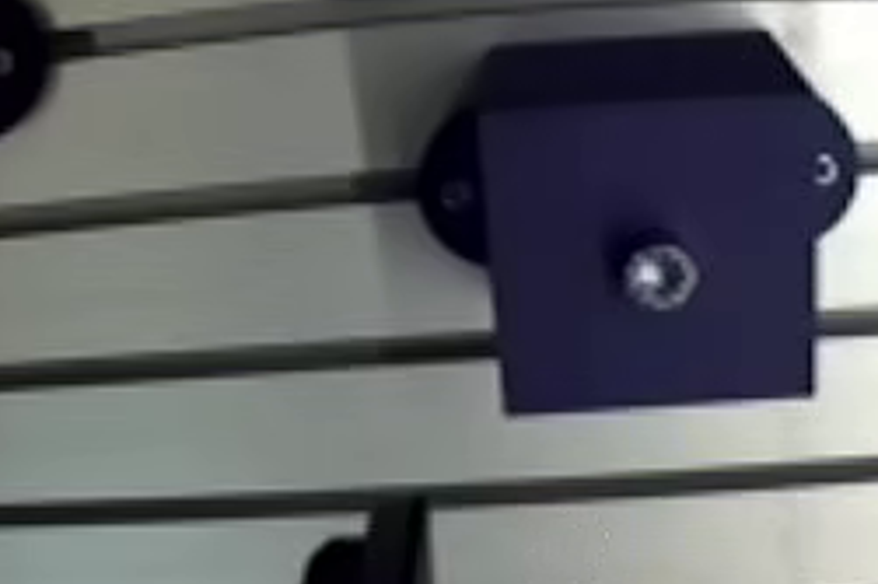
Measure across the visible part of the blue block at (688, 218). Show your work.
True size ≈ 11.2 cm
Edge pixels: (434, 235), (849, 208)
Size in pixels = √((849 − 434)² + (235 − 208)²) = 416 px
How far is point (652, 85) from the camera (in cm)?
29.9
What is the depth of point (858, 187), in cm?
36.4
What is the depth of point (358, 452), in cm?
40.4
